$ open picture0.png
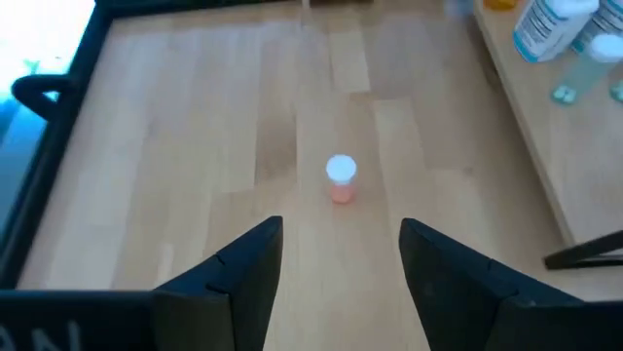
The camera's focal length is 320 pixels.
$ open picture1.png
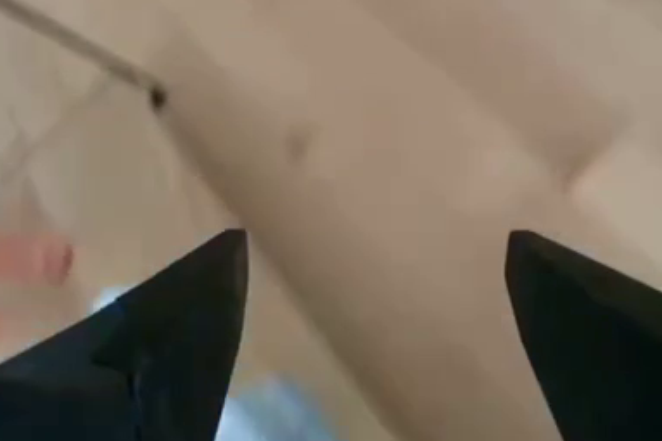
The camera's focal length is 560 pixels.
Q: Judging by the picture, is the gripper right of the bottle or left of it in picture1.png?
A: right
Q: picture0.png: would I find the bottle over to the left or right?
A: right
